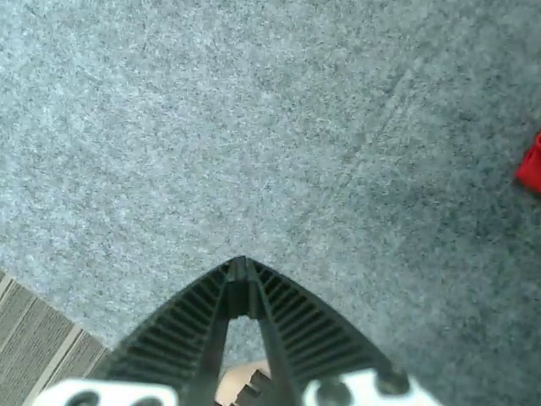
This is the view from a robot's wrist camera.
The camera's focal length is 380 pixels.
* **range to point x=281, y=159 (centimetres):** 22.3
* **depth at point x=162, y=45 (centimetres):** 22.4
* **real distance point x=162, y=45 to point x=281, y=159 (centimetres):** 9.6
